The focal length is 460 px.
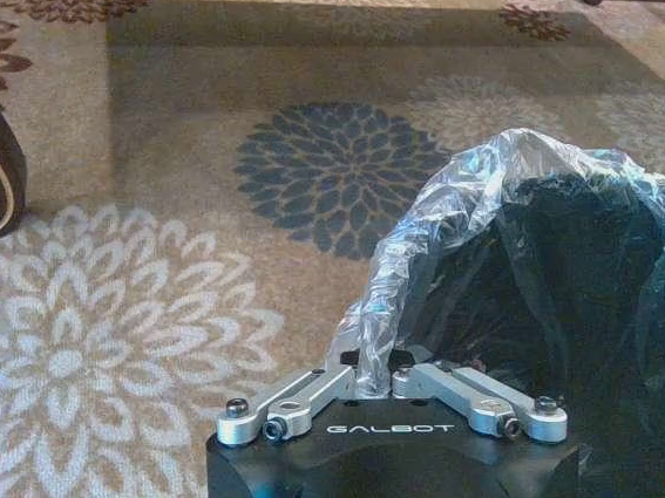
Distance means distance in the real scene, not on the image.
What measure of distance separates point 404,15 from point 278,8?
31.9 cm

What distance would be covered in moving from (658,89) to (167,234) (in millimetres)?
1222

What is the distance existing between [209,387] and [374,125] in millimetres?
550

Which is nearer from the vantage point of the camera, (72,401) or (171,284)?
(72,401)

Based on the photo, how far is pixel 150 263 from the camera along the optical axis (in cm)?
58.7

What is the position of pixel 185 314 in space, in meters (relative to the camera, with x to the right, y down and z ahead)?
(-0.172, 0.077, 0.549)

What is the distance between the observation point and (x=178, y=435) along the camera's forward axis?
1.517 ft

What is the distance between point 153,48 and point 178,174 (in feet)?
1.170

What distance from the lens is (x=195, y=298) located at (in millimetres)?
564

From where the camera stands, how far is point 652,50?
1285mm

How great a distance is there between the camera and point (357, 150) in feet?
2.595

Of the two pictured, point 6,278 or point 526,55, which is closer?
point 6,278

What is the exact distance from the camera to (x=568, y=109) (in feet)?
3.261

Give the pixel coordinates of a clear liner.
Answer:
(468, 199)

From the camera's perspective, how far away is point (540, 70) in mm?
1092

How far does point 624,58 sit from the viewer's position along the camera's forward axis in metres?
1.223

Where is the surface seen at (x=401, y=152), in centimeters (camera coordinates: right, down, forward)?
(12.1, -16.8, 80.5)

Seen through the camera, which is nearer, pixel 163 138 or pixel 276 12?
pixel 163 138
